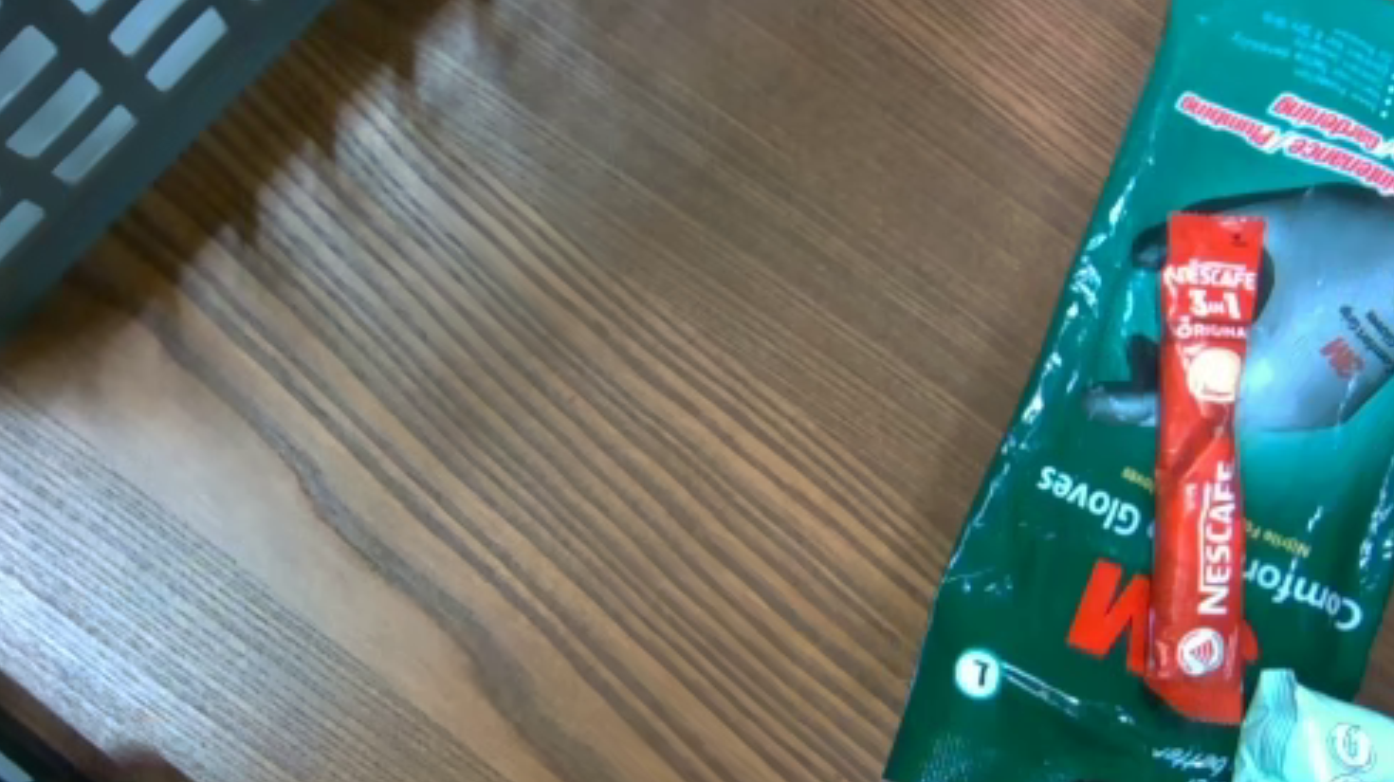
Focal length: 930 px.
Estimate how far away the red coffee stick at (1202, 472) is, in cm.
28.6
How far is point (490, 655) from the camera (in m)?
0.298
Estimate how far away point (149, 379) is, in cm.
30.1
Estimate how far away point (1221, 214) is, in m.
0.285
